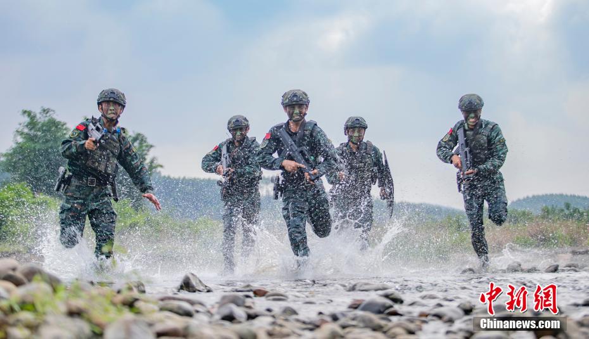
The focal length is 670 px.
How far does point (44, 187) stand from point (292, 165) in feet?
69.6

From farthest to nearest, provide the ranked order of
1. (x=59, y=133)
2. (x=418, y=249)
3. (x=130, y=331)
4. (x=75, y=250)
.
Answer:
1. (x=59, y=133)
2. (x=418, y=249)
3. (x=75, y=250)
4. (x=130, y=331)

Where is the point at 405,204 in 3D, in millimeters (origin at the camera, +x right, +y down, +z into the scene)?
(2342, 747, 14078)

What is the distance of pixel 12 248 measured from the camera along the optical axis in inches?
586

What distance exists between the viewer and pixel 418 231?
1795 cm

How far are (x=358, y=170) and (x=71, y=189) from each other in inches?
192

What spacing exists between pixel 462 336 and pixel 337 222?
7480 millimetres

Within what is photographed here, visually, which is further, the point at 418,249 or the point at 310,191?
the point at 418,249

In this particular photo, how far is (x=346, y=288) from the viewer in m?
5.91

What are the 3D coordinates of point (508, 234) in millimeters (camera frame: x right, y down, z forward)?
(5757, 1735, 17938)

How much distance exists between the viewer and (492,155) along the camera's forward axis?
9.66m

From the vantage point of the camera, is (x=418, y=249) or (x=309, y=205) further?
(x=418, y=249)

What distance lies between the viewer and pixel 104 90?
775cm

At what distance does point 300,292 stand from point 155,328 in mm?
3135

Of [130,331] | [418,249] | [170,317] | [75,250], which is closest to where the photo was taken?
[130,331]

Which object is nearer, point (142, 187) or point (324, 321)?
point (324, 321)

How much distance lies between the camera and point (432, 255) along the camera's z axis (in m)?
15.2

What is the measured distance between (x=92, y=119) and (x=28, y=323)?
539cm

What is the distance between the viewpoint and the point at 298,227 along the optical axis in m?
8.24

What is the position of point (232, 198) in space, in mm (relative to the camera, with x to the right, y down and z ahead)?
(-947, 437, 10242)

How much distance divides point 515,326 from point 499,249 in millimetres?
13509

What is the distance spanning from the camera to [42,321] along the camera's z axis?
261 centimetres

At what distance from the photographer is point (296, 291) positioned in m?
5.87
